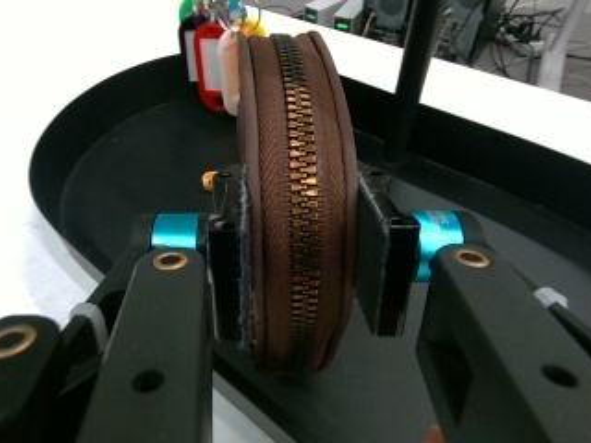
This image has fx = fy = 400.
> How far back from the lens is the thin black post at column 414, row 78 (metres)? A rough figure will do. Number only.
0.17
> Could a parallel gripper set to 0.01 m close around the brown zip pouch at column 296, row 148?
Nope.
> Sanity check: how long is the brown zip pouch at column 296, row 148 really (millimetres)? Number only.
93
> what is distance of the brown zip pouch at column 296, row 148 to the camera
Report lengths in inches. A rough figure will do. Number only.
4
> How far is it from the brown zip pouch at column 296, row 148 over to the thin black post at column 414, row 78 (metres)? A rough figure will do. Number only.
0.11
